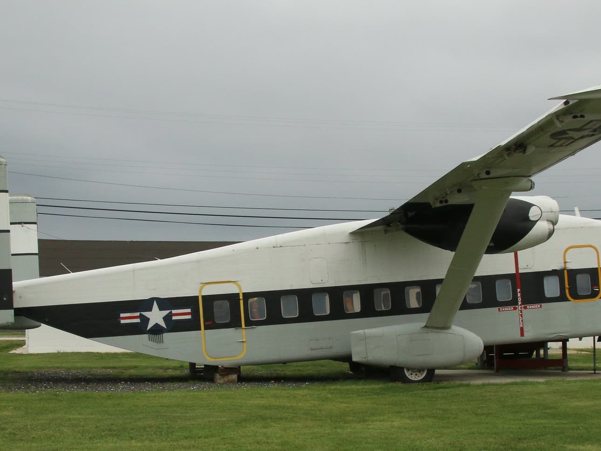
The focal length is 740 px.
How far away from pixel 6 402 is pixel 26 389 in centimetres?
223

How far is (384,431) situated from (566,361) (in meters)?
8.76

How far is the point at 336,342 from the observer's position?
49.2ft

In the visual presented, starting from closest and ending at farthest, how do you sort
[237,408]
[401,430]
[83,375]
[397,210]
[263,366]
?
[401,430] < [237,408] < [397,210] < [83,375] < [263,366]

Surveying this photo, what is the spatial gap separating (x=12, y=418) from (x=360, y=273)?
23.5 ft

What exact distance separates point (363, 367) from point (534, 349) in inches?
155

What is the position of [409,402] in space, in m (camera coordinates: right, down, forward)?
(1.71, 2.77, 11.42)

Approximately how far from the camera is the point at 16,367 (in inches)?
763

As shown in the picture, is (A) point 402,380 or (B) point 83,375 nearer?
(A) point 402,380

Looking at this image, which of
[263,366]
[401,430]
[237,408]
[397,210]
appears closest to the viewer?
[401,430]

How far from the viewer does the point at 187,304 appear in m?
15.1

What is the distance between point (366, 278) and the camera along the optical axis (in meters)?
15.0

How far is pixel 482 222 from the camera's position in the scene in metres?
12.4

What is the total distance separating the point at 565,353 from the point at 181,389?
8.47 metres

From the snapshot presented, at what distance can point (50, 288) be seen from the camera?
49.5 feet

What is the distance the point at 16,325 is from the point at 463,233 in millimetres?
8937

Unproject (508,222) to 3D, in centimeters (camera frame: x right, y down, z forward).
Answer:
(385, -5, 1339)

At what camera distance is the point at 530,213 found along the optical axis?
44.1 ft

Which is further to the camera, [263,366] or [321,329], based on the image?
[263,366]

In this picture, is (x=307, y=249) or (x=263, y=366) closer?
(x=307, y=249)

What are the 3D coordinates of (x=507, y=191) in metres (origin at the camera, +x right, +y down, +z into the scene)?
(3.37, -0.55, 11.80)

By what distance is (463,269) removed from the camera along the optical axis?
13254 mm

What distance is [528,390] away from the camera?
486 inches
